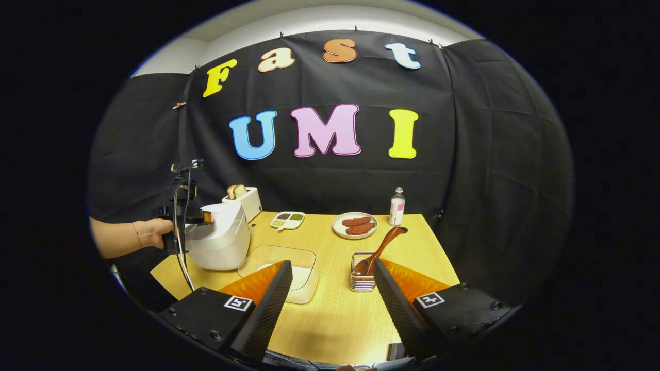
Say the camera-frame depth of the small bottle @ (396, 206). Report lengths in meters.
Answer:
0.657 m
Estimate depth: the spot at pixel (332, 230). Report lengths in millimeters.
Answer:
716 mm
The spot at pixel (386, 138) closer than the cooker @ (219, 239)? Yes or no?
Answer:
No
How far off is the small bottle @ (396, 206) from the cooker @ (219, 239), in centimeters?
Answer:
67.2 cm
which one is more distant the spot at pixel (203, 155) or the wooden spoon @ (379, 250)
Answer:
The spot at pixel (203, 155)
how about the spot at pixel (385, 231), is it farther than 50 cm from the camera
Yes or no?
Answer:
Yes
